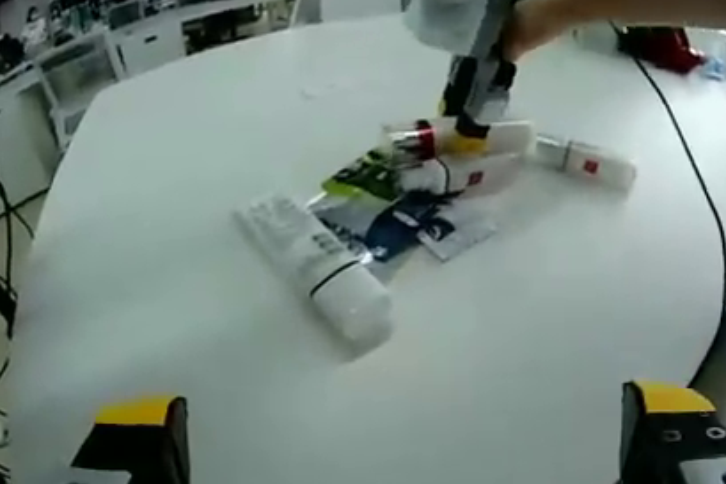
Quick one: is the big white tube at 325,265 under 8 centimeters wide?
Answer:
yes
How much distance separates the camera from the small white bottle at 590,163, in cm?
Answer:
approximately 36.6 centimeters
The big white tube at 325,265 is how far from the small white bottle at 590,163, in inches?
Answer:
approximately 11.6 inches
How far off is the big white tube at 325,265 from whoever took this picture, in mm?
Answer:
approximately 245 millimeters
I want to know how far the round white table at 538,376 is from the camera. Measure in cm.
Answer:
approximately 21.0 centimeters
